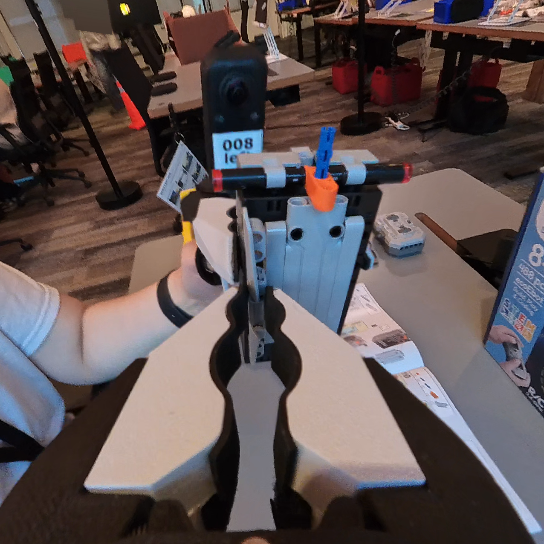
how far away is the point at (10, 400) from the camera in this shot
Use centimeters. about 33.6 centimeters
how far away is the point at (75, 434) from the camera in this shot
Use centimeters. about 6.8 centimeters
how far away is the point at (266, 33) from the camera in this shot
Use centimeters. about 202.2 centimeters
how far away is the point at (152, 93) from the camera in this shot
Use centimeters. about 186.0 centimeters
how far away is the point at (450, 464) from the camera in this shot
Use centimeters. about 6.3 centimeters
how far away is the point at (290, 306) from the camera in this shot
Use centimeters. about 11.9 centimeters
